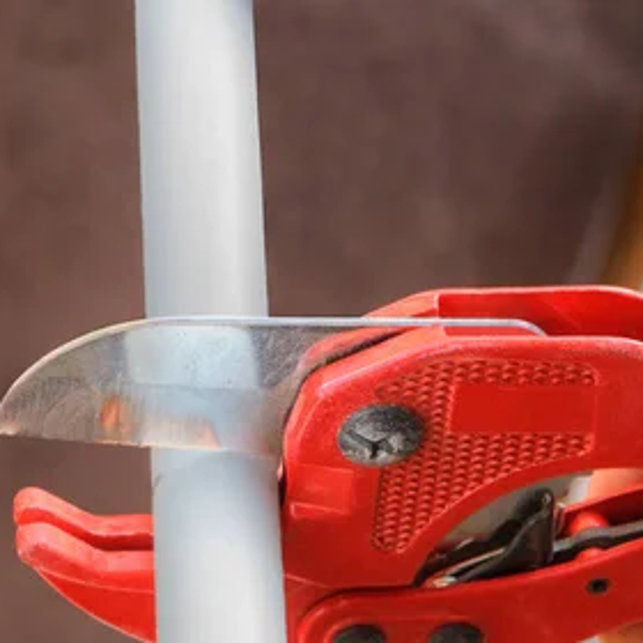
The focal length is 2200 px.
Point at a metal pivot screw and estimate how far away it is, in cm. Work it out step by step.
Position in the image: (382, 435)
Edges: (341, 444), (423, 428)
Size in pixels = √((423 - 341)² + (444 - 428)²) = 84 px
Actual size ≈ 1.5 cm
Distance from the camera = focal length × actual size / size in pixels = 2200 × 1.5 / 84 = 39.3 cm
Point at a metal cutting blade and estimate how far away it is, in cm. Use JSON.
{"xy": [184, 380], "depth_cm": 38.0}
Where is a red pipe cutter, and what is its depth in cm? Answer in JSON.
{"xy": [481, 462], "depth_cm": 40.3}
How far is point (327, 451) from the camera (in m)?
0.391
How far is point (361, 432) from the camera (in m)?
0.388
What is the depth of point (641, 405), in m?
0.396
